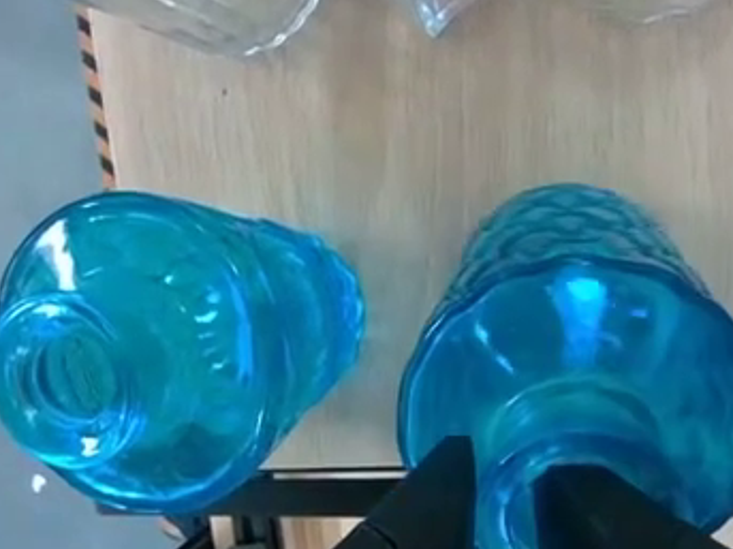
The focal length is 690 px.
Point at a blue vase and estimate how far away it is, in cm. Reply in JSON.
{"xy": [180, 317], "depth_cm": 13.6}
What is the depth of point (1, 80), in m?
1.34
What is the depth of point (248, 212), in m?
0.21
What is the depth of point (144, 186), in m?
0.22
